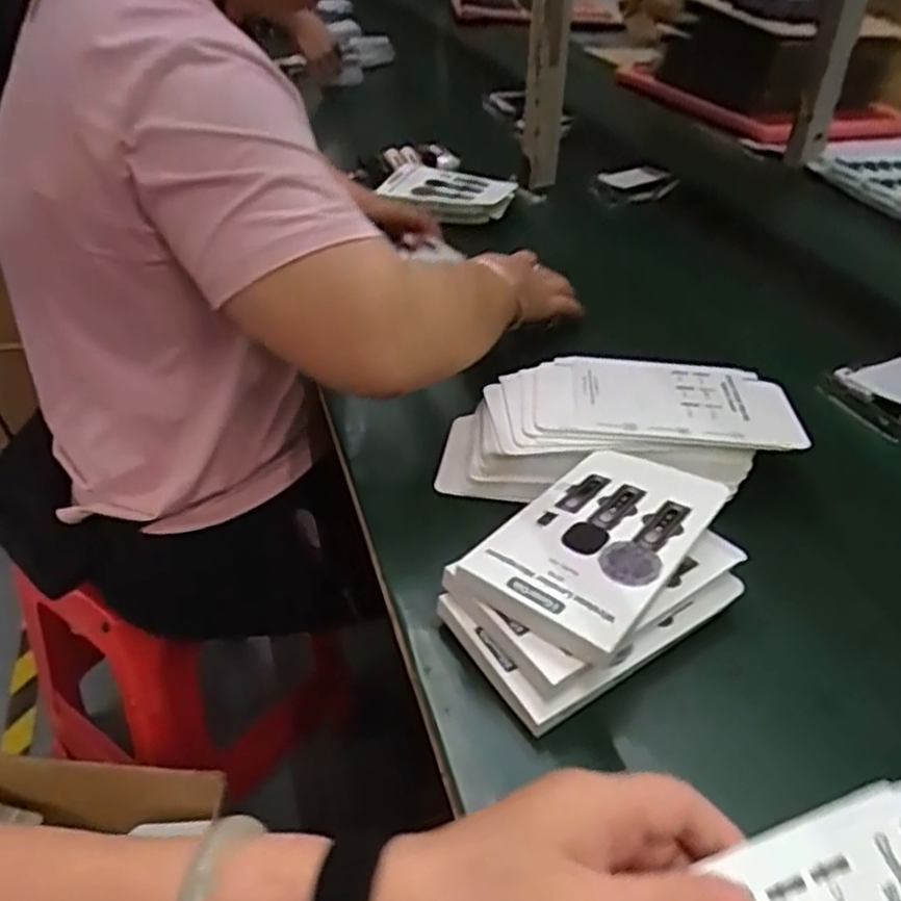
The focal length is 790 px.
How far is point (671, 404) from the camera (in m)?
0.617
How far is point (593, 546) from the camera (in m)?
0.482
